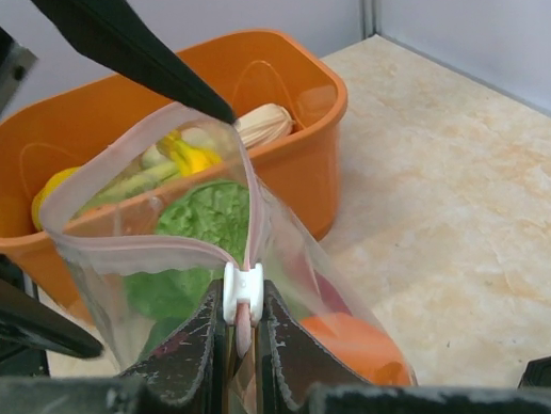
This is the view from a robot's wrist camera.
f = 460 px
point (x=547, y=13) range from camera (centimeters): 62.2
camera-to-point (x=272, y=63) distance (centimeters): 61.8
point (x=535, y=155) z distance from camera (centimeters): 59.2
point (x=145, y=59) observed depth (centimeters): 15.2
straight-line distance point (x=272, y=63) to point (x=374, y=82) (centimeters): 24.3
